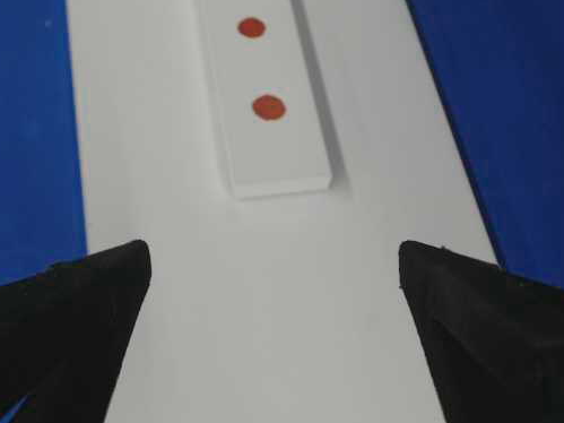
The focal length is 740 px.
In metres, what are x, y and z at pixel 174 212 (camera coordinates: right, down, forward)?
(-0.059, 0.000, 0.402)

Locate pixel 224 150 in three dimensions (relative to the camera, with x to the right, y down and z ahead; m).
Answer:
(-0.033, -0.035, 0.423)

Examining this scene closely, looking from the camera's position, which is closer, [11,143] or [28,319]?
[28,319]

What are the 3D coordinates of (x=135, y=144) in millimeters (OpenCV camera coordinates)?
(-84, -38, 422)

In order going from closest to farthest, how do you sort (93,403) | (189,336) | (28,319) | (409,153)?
(28,319) → (93,403) → (189,336) → (409,153)

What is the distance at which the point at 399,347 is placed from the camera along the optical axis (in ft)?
1.22

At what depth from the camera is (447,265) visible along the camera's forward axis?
127 millimetres

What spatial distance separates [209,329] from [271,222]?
70mm

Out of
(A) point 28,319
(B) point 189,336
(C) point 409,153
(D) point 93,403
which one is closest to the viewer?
(A) point 28,319

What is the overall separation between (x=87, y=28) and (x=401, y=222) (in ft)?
0.75

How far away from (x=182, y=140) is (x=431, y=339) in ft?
1.00

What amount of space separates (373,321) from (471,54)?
0.643 feet

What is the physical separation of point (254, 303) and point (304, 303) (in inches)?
1.02

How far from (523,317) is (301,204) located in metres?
0.31

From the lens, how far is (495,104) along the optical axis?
453mm

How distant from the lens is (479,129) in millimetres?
443

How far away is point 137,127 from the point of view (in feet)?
1.40

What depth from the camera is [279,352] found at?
14.48 inches

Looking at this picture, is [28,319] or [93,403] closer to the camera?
[28,319]

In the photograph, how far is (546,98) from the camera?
0.46 meters

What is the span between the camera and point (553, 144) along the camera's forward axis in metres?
0.44

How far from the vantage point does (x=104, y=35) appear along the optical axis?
1.498 feet

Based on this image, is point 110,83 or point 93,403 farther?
point 110,83
